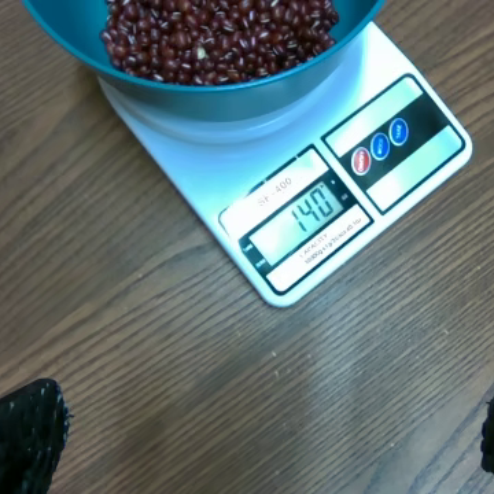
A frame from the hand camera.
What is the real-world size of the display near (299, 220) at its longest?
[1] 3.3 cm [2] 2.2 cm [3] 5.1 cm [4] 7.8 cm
[3]

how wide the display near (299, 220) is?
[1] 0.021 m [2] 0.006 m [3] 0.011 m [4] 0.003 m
[1]

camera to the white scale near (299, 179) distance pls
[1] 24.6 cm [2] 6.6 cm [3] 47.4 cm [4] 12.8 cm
[1]

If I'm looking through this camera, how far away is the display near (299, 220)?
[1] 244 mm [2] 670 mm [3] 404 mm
[1]

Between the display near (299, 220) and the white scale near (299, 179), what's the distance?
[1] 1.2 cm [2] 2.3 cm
[2]

